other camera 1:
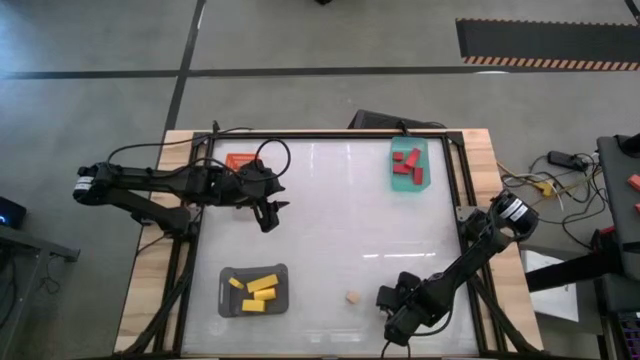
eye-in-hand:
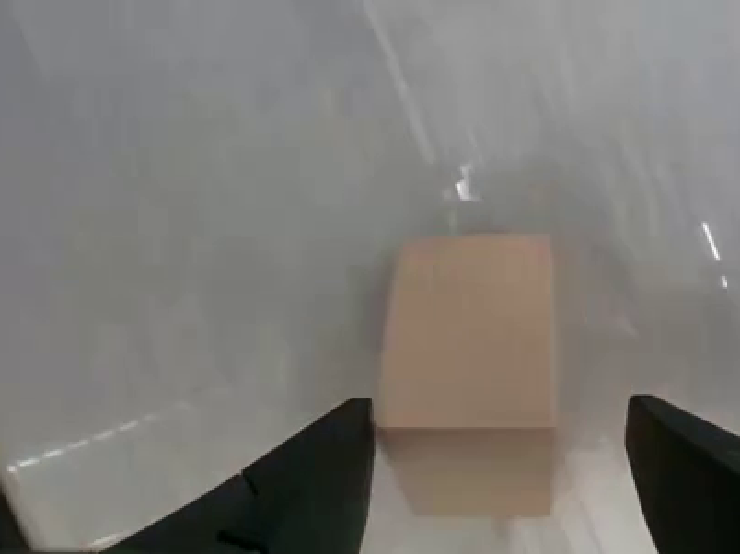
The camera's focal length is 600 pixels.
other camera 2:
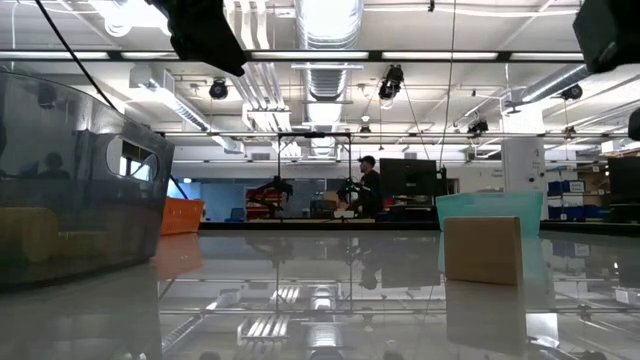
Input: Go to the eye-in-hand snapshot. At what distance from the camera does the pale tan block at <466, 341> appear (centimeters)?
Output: 10.7 cm.
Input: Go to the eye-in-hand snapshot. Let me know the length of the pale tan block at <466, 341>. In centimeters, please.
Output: 5.8 cm.
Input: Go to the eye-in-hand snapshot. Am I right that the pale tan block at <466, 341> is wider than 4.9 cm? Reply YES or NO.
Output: NO.
